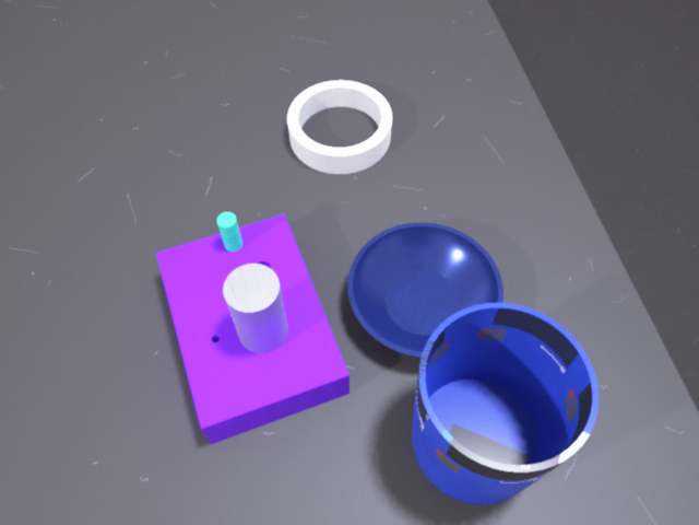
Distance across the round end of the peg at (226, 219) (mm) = 14
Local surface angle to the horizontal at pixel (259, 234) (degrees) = 0
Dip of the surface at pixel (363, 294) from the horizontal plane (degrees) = 45
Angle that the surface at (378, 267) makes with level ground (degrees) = 40
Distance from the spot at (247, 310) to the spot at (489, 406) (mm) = 185
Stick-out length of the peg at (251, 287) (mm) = 61
